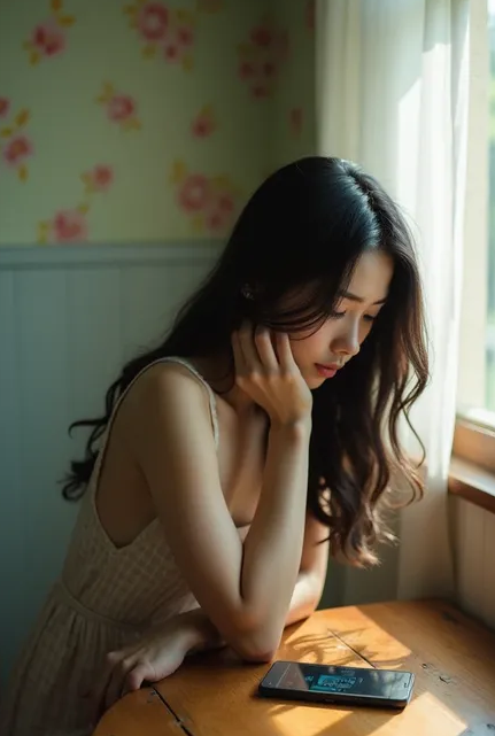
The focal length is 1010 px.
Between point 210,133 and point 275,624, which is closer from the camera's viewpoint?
point 275,624

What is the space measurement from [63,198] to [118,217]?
0.45 feet

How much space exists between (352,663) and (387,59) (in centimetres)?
103

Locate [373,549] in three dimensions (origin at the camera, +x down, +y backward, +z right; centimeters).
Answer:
(35, -192, 24)

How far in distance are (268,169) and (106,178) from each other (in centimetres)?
41

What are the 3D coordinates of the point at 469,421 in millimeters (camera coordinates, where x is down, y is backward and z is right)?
(99, -1858, 408)

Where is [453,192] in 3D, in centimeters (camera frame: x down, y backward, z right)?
(-30, -170, 35)

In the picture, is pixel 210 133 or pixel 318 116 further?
pixel 210 133

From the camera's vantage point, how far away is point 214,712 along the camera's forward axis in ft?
4.21

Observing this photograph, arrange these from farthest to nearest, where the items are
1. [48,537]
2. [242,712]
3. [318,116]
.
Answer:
[48,537] > [318,116] > [242,712]

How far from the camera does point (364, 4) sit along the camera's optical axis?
1.82m

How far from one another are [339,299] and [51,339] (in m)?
1.08

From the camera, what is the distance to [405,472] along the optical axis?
1.74 meters

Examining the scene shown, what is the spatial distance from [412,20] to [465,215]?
35 centimetres

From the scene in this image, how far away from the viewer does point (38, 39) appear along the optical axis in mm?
2267

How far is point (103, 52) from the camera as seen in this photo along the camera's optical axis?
2.32 metres

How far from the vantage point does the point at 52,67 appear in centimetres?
229

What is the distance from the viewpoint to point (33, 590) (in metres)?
2.44

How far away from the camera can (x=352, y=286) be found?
4.88ft

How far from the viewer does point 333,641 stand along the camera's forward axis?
5.04 ft

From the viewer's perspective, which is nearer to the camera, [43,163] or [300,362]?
[300,362]

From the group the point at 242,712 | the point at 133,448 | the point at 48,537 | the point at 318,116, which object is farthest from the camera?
the point at 48,537

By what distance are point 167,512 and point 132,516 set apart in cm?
16
